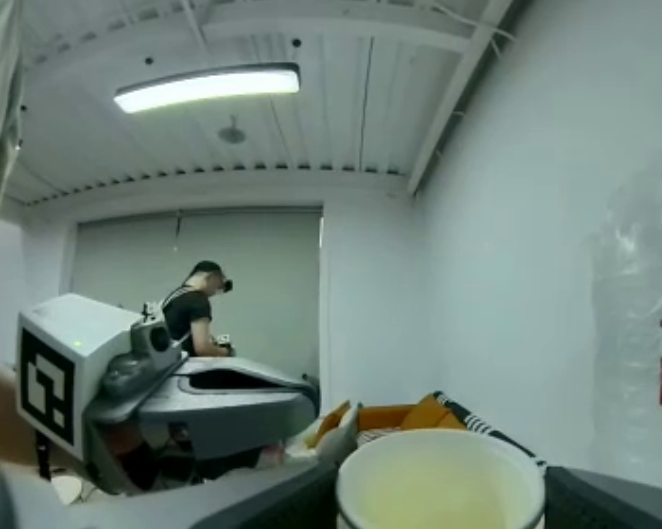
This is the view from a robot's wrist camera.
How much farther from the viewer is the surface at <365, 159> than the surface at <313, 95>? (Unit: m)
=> 0.80m
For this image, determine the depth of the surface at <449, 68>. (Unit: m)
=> 1.68m
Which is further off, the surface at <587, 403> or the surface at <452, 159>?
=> the surface at <452, 159>
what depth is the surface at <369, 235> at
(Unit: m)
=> 3.01m
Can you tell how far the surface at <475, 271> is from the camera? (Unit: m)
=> 1.47m
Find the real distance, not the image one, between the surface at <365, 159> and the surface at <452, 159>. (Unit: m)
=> 1.09m
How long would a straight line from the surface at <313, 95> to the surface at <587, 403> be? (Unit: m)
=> 2.47m
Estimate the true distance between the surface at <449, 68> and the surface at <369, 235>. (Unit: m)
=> 1.70m
